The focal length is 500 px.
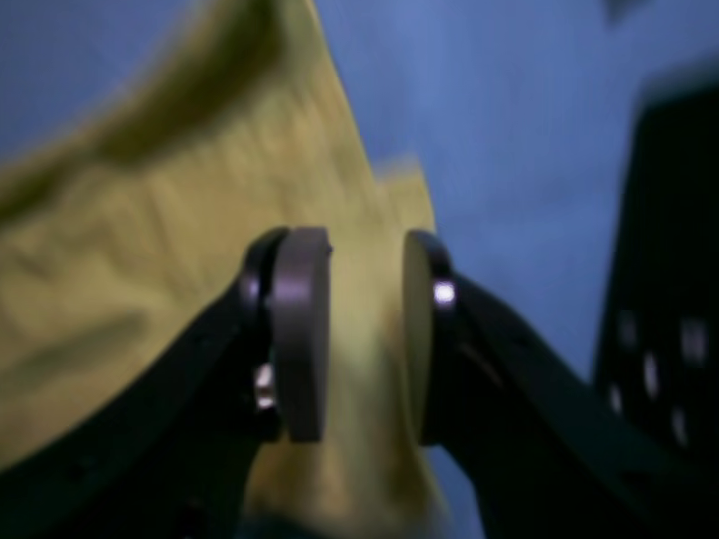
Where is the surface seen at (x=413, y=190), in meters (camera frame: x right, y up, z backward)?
(0.020, 0.029, -0.185)

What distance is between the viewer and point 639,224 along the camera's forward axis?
0.490ft

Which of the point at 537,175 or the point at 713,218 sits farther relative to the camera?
the point at 537,175

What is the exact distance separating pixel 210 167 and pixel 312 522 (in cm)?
15.6

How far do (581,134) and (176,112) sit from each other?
17.6 cm

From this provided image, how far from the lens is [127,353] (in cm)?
23.7

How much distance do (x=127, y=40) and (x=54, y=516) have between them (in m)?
0.271

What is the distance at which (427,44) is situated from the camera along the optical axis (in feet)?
0.624

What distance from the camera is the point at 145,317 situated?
0.235 metres

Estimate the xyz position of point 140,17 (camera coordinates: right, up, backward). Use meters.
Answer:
(-0.111, 0.128, -0.258)

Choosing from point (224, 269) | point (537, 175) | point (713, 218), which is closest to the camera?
point (713, 218)

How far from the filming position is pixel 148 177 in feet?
0.795

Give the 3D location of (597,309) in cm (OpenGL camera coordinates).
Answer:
(7.5, -1.3, -15.6)

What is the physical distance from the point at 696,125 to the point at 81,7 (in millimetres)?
302

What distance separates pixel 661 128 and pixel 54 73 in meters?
0.300

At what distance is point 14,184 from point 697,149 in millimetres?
317

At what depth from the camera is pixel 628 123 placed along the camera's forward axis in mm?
159

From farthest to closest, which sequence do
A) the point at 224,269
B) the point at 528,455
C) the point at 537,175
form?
the point at 224,269
the point at 537,175
the point at 528,455

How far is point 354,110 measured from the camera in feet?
0.656

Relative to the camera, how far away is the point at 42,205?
271mm

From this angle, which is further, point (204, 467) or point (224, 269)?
point (224, 269)

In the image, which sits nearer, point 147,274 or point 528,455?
point 528,455

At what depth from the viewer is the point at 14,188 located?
0.278m
